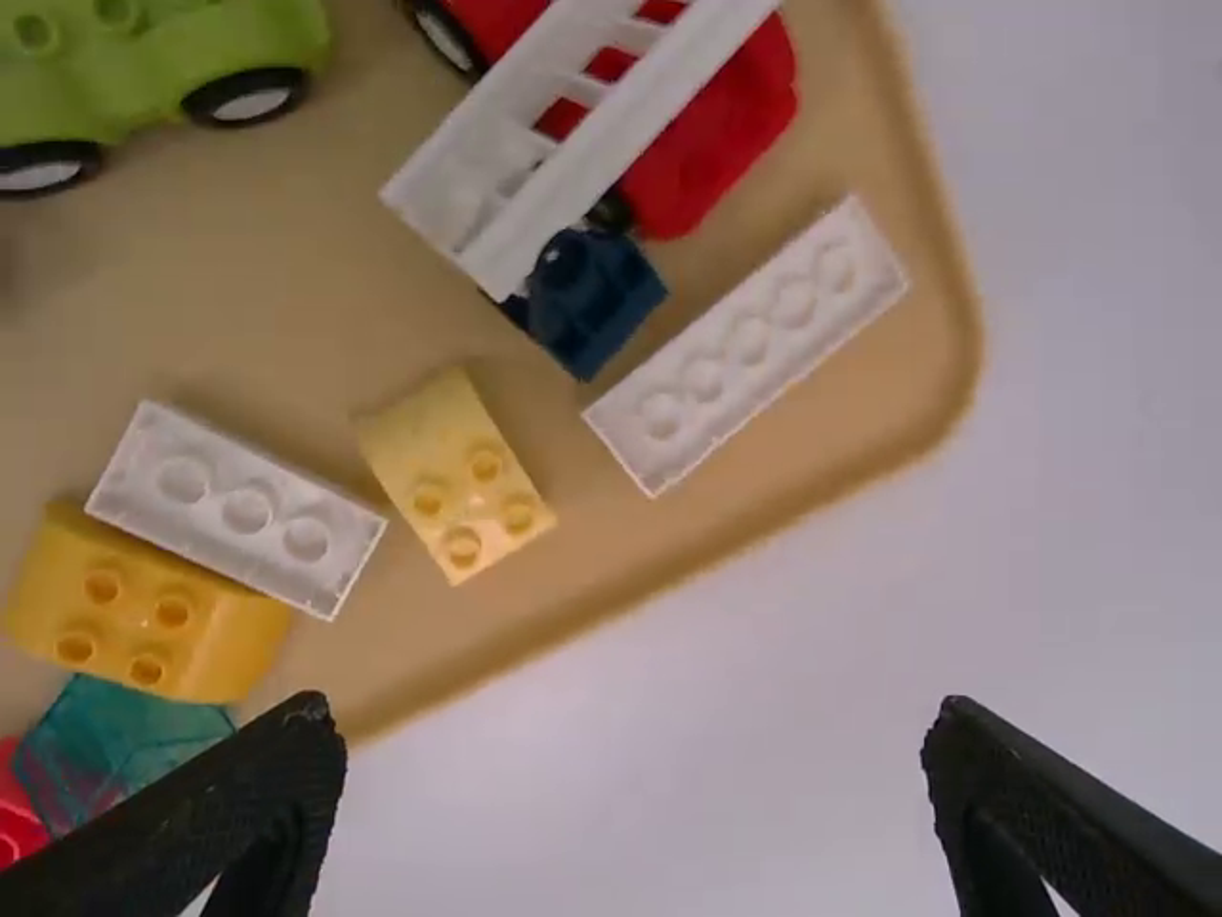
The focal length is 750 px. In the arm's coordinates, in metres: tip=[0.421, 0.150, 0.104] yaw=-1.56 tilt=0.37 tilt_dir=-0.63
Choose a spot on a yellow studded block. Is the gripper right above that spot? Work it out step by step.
Yellow studded block: at (434, 447)
Spot straight below the gripper: (538, 536)
Offset right in the picture ≈ -0.026 m
Offset up in the picture ≈ 0.024 m
Picture right, in the arm's axes = (cos(yaw), sin(yaw)) = (cos(-1.56), sin(-1.56)) = (0.011, -1.000)
Picture up, in the arm's axes = (-sin(yaw), cos(yaw)) = (1.000, 0.011)
Move = offset right · picture right + offset up · picture up = -0.026 · (0.011, -1.000) + 0.024 · (1.000, 0.011) = (0.024, 0.026) m
Goal = tip + move = (0.421, 0.150) + (0.024, 0.026) = (0.445, 0.176) m
Distance to move = √(0.024² + 0.026²) = 0.035 m
Lined up (within 0.02 m)? 0.035 ≥ 0.02, so no
